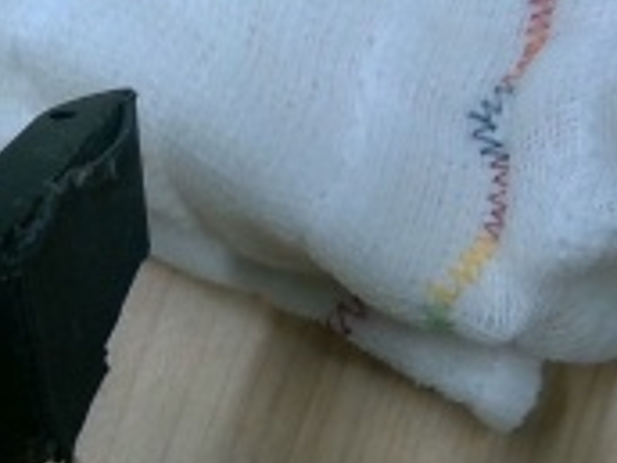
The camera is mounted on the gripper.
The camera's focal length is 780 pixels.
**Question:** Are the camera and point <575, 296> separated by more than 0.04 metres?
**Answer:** Yes

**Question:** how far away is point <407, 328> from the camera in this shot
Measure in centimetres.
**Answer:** ~11.4 centimetres

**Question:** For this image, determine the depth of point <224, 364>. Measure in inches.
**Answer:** ~5.0 inches

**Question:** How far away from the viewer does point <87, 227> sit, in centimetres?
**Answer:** ~8.5 centimetres

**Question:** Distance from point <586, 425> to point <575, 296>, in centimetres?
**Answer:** ~3.1 centimetres

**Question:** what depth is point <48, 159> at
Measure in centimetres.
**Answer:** ~8.3 centimetres

